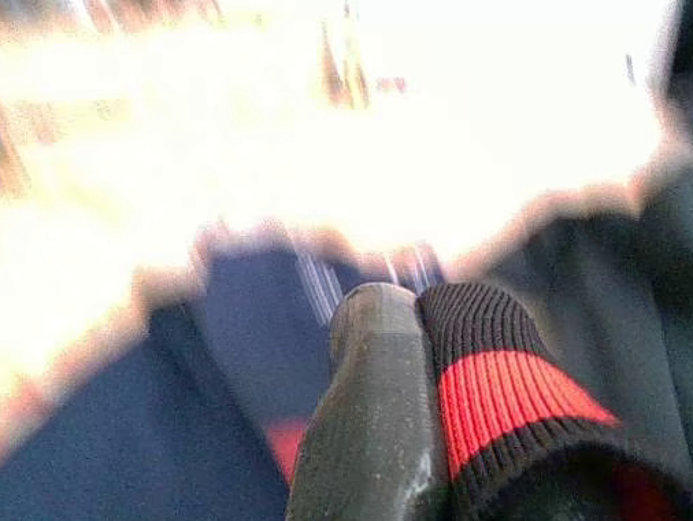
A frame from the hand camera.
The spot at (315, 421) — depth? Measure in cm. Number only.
6.4
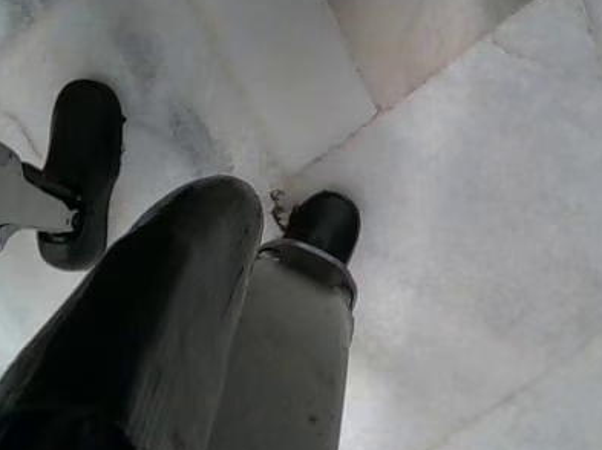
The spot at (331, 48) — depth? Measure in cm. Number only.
58.7
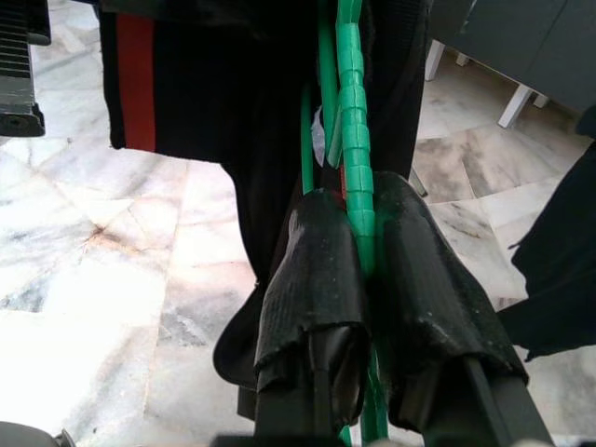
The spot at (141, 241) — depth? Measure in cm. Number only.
100.5
